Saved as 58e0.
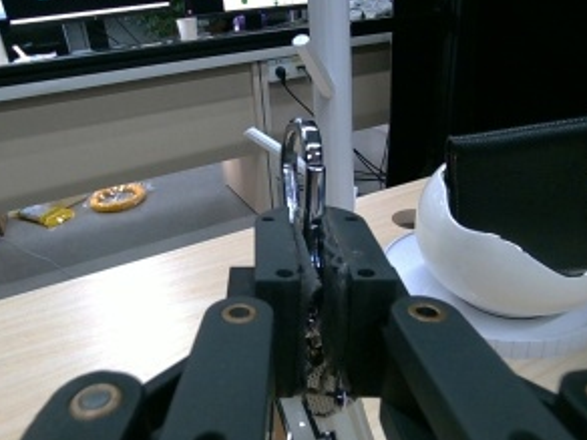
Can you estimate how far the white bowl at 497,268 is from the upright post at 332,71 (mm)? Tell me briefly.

About 163 mm.

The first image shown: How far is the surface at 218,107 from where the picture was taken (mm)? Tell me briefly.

Estimated at 1522 mm.

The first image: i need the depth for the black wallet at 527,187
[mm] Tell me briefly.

Its depth is about 297 mm.

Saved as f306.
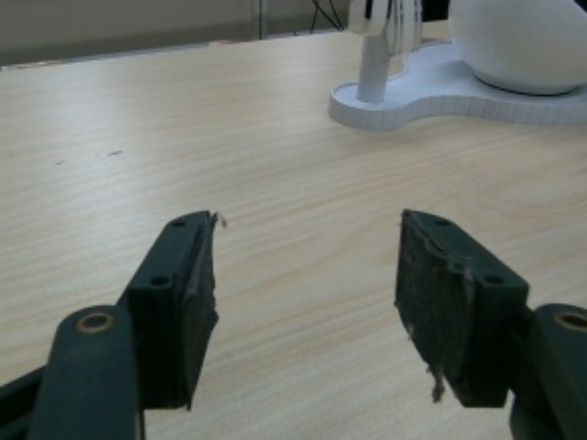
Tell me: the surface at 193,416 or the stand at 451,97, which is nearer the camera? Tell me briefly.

That's the surface at 193,416.

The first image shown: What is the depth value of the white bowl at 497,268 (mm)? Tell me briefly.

About 277 mm from the camera.

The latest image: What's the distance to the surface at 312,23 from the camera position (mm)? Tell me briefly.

Somewhere near 1646 mm.

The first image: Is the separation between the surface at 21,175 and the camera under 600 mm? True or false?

false

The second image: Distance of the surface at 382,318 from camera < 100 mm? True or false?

false

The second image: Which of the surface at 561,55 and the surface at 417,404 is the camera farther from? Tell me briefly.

It's the surface at 561,55.

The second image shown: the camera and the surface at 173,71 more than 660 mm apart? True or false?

false

